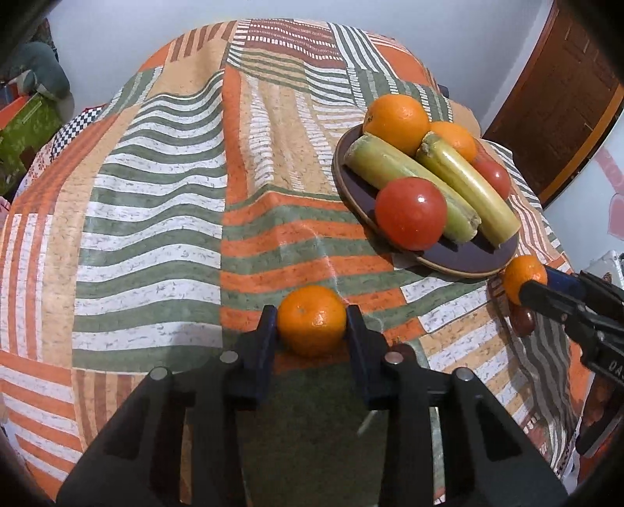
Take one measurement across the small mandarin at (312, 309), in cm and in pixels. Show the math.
Physical size: about 3.5 cm
Endpoints: (312, 284), (312, 357)
Apparent size = 357 - 284 = 73 px
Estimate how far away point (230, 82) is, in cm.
18.9
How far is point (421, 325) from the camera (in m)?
0.130
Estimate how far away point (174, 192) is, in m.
0.157
